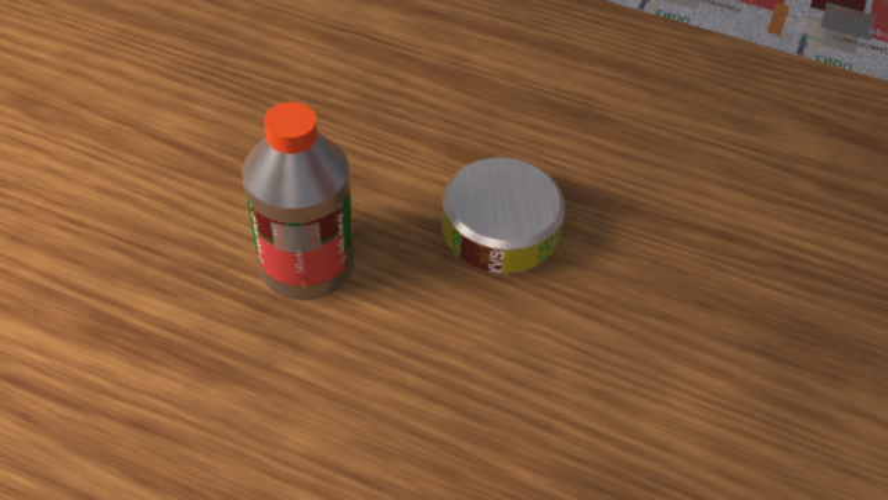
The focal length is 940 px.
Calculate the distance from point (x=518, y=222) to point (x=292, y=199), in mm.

Approximately 162mm

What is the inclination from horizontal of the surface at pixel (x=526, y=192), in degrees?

Approximately 0°

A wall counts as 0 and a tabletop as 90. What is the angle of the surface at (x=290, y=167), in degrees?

Approximately 37°

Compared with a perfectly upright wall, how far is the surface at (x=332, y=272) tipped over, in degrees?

Approximately 0°

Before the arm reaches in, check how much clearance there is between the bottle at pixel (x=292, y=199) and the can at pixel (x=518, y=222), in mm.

Approximately 65mm

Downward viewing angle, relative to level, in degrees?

Approximately 51°

